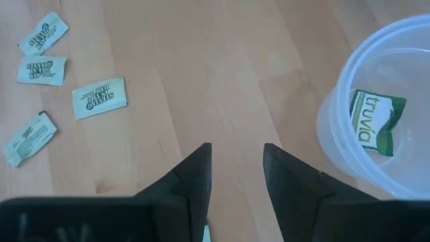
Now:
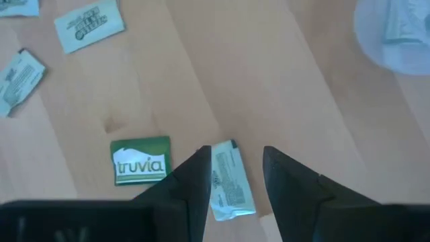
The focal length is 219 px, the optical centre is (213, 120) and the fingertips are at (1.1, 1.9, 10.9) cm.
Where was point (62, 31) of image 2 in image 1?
[77, 101]
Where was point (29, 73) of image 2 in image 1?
[43, 132]
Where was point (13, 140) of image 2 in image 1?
[15, 189]
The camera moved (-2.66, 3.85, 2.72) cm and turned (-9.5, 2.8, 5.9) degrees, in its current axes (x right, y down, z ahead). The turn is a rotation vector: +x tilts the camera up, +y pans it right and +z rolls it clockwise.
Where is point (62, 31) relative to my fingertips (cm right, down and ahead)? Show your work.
In image 1: (77, 101)
Lens distortion: small
Without the rotation = (77, 101) rotated by (9.5, -2.8, -5.9) degrees = (55, 78)
Parallax in y = 78 - 31 = 47 px
Pixels from centre = 78 - 120 = -42 px
Depth = (focal length · move down - pixels from centre · move ahead) / parallax = (219 · 3.85 - (-42) · 2.72) / 47 = (843.15 - (-114.24)) / 47 = 957.39 / 47 = 20.4 cm
Right of the camera ≈ -14.3 cm
Down from the camera ≈ -8.3 cm
Offset = (right, down, depth) - fingertips = (-14.3, -8.3, 20.4) - (1.1, 1.9, 10.9) = (-15.4, -10.2, 9.5) cm
Between the fingers? no
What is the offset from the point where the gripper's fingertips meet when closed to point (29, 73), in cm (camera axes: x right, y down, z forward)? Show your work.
In image 1: (43, 132)
Lens distortion: small
Without the rotation = (43, 132) rotated by (9.5, -2.8, -5.9) degrees = (26, 114)
Parallax in y = 114 - 73 = 41 px
Pixels from centre = 114 - 120 = -6 px
Depth = (focal length · move down - pixels from centre · move ahead) / parallax = (219 · 3.85 - (-6) · 2.72) / 41 = (843.15 - (-16.32)) / 41 = 859.47 / 41 = 21.0 cm
Right of the camera ≈ -17.9 cm
Down from the camera ≈ -4.5 cm
Offset = (right, down, depth) - fingertips = (-17.9, -4.5, 21.0) - (1.1, 1.9, 10.9) = (-19.0, -6.4, 10.1) cm
Between the fingers? no
